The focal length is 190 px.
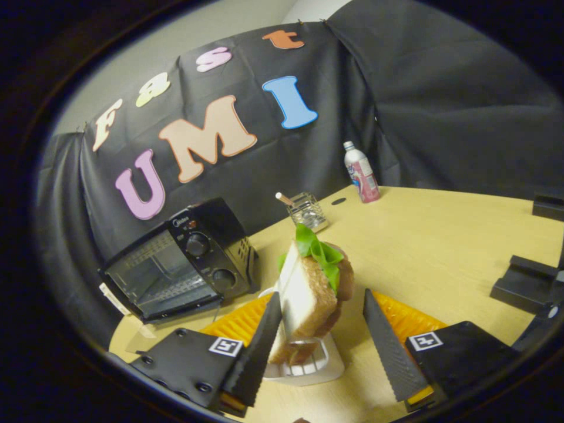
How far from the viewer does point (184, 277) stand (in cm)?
44.2

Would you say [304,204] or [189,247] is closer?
[189,247]

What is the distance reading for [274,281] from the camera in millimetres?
320

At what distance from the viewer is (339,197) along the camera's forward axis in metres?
0.699

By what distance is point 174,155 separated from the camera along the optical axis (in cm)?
70.0

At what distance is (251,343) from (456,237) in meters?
0.287

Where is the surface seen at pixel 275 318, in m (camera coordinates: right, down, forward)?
(-0.008, 0.079, 0.107)

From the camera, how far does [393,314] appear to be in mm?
86

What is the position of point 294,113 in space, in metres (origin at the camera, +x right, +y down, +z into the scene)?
(0.031, -0.479, 0.719)

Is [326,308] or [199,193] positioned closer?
[326,308]

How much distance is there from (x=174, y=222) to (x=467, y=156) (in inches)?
37.25

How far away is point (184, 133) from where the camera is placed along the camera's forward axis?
0.688m

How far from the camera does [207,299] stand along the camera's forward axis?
0.958 feet

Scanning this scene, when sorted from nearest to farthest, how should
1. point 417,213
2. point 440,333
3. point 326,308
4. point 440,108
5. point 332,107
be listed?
point 440,333 → point 326,308 → point 417,213 → point 440,108 → point 332,107

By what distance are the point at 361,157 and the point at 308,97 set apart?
501 mm

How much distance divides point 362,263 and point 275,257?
22.8cm

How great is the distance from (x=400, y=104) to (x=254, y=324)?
0.990m

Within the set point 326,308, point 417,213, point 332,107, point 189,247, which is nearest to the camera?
point 326,308

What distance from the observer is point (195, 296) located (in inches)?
12.46

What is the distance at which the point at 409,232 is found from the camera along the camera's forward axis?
0.264 m

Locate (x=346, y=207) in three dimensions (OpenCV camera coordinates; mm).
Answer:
(189, -16, 547)

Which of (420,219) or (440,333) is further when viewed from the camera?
(420,219)

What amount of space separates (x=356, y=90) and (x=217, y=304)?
1.064 metres
